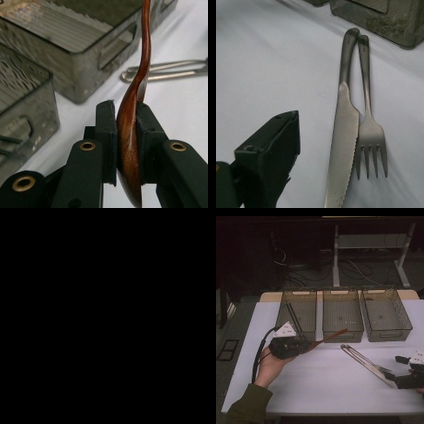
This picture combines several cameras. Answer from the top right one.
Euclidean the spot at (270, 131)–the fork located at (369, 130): 9.6 cm.
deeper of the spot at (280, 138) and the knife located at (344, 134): The knife located at (344, 134).
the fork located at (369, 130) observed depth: 15.5 cm.
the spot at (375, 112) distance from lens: 16.8 cm.
